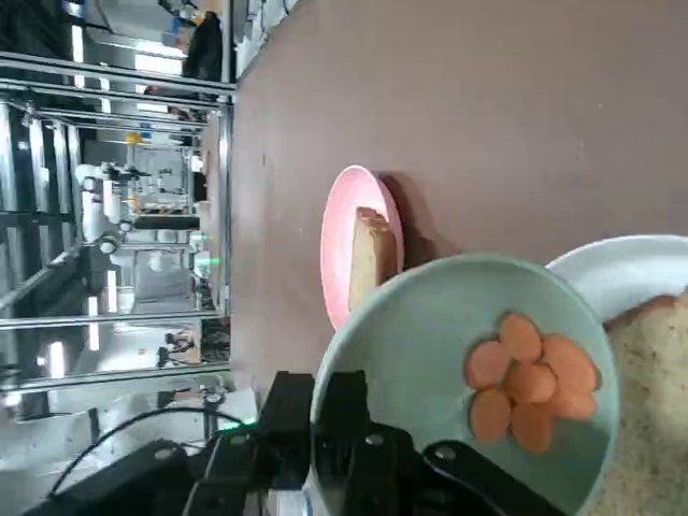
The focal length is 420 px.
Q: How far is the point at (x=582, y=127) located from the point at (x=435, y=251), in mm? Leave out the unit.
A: 155
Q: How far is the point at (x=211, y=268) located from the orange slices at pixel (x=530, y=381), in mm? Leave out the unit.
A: 2946
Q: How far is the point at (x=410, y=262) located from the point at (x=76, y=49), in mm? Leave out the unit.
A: 5962
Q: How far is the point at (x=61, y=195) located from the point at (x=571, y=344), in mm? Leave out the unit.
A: 4905
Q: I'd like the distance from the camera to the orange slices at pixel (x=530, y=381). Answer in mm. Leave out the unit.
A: 169
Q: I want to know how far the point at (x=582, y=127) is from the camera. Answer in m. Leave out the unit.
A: 0.221
